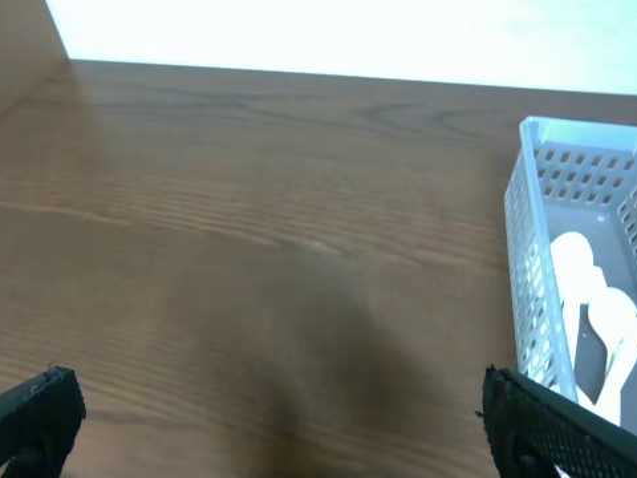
Is the spoon located at (613,311) beyond where the jaws end up after a 35 cm advance along their pointing direction?
(1) Yes
(2) No
Answer:
(2) No
The spoon located at (613,311) is on the left or the right of the end effector?
(1) left
(2) right
Answer:
(2) right
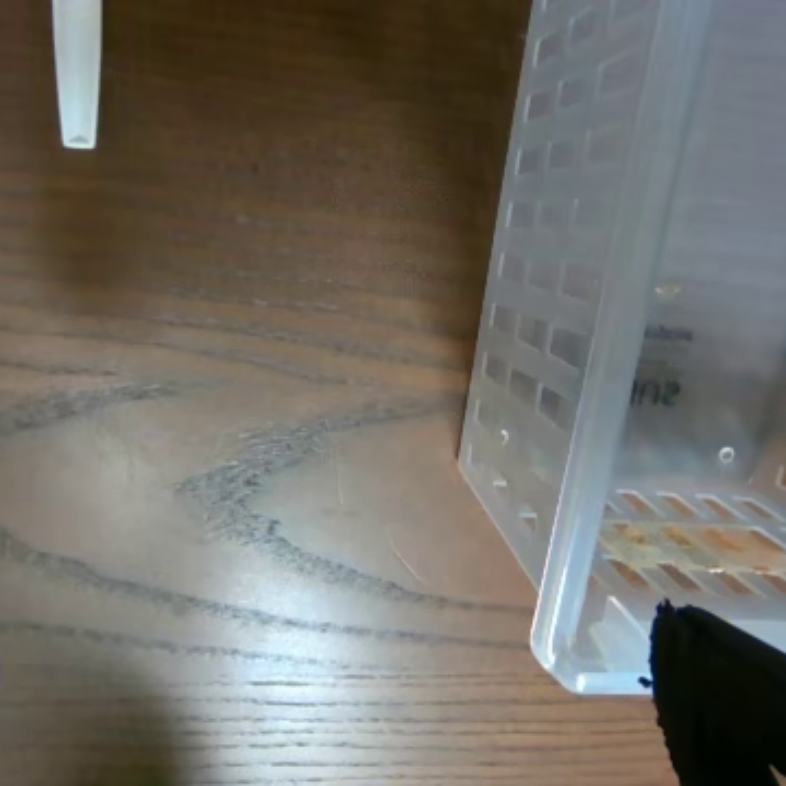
Is the white basket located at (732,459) beyond where the jaws end up after a 5.5 cm advance along their pointing direction?
(1) No
(2) Yes
Answer:
(2) Yes
The white basket is on the left or the right of the end effector?
(1) left
(2) right
Answer:
(2) right
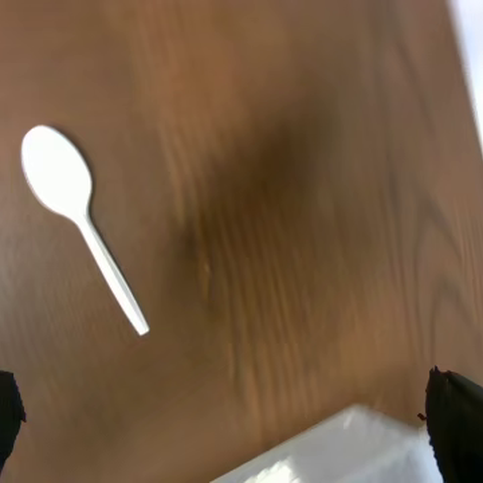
Is the white spoon beyond where the jaws end up after a 30 cm advance along their pointing direction?
(1) Yes
(2) No
Answer:
(2) No
The white spoon is on the left or the right of the end effector?
(1) right
(2) left
Answer:
(2) left
